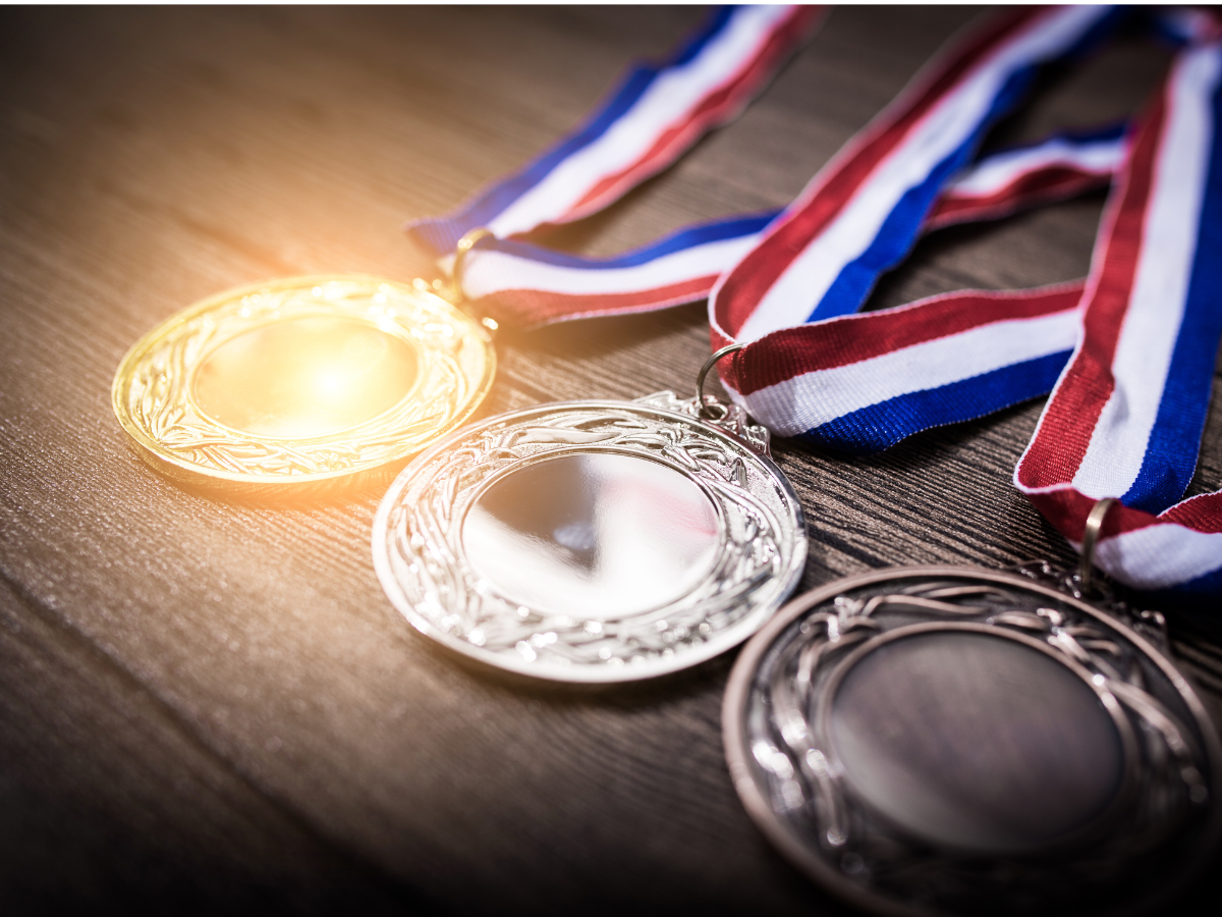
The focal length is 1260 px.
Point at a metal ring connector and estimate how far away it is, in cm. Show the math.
Pixel: (1092, 539)
Edges: (1082, 594), (1104, 499)
Apparent span = sqrt((1104 - 1082)^2 + (594 - 499)^2) = 98 px
True span ≈ 1.4 cm
Distance = focal length * true span / apparent span = 1260 * 1.4 / 98 = 18.0 cm
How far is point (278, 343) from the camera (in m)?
0.228
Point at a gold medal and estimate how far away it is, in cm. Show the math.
Pixel: (301, 385)
Edges: (115, 411), (493, 356)
Apparent span = sqrt((493 - 115)^2 + (411 - 356)^2) = 382 px
True span ≈ 6.6 cm
Distance = focal length * true span / apparent span = 1260 * 6.6 / 382 = 21.8 cm
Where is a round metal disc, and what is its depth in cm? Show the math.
Pixel: (589, 539)
Edges: (373, 543), (801, 539)
Apparent span = sqrt((801 - 373)^2 + (543 - 539)^2) = 428 px
True span ≈ 6.4 cm
Distance = focal length * true span / apparent span = 1260 * 6.4 / 428 = 18.8 cm
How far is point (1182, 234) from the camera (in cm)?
26.8
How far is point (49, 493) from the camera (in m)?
0.204
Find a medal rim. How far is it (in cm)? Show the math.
Pixel: (582, 670)
Edges: (374, 556), (802, 568)
Apparent span = sqrt((802 - 374)^2 + (568 - 556)^2) = 428 px
True span ≈ 5.9 cm
Distance = focal length * true span / apparent span = 1260 * 5.9 / 428 = 17.4 cm
